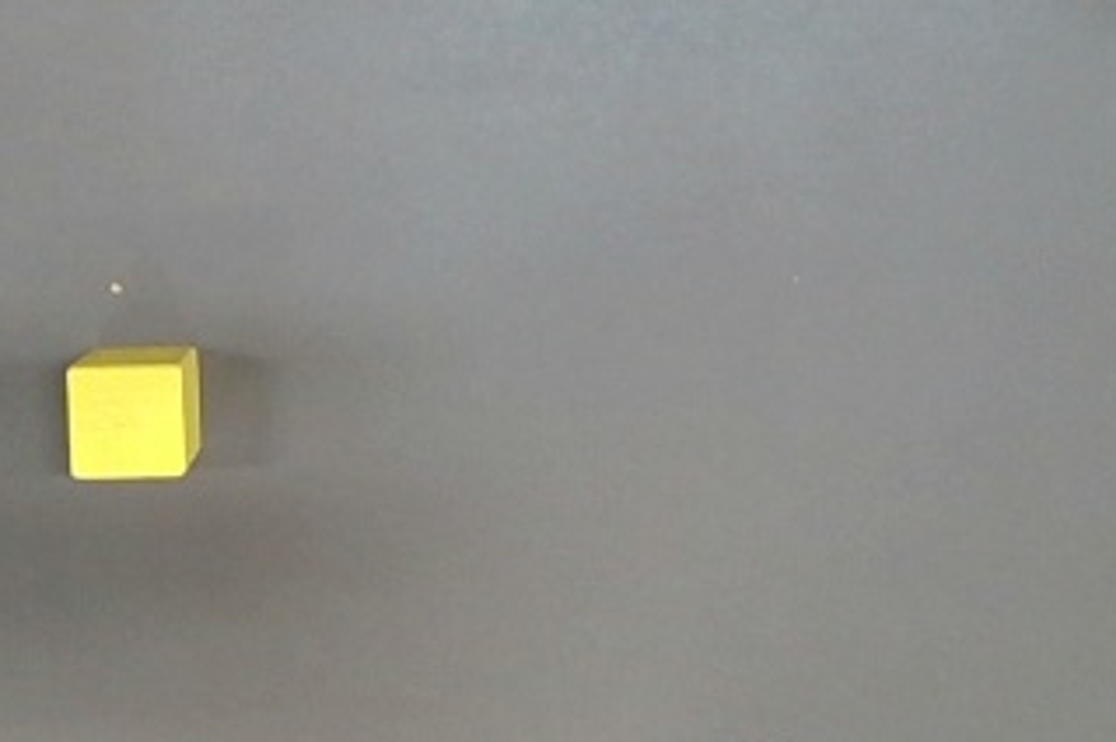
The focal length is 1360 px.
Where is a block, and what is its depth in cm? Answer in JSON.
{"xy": [131, 397], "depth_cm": 56.5}
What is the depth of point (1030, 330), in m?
0.618
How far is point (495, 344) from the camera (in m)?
0.618
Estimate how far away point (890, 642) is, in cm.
63.4
